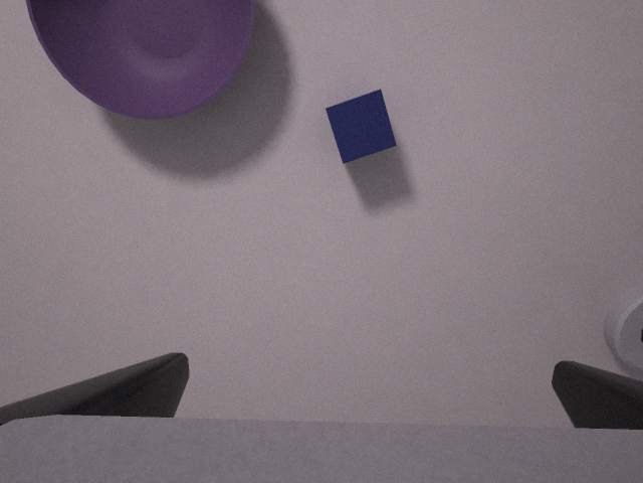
Camera-to-point at (486,184) range?
A: 38.1 cm
B: 24.5 cm
C: 91.8 cm
D: 59.1 cm
-> A
In this picture, how far from the camera is the cube at (361,126)?
A: 16.1 cm
B: 32.5 cm
C: 8.0 cm
D: 4.0 cm
-> B
What's the distance from my viewpoint to the bowl at (146,50)?
A: 35.0 cm
B: 17.7 cm
-> A
What's the camera depth reading for the point at (389,67)?
A: 70.5 cm
B: 35.4 cm
-> B
How far is the bowl at (146,50) away from the point at (598,219)?
A: 24.4 cm
B: 43.2 cm
C: 13.8 cm
-> B
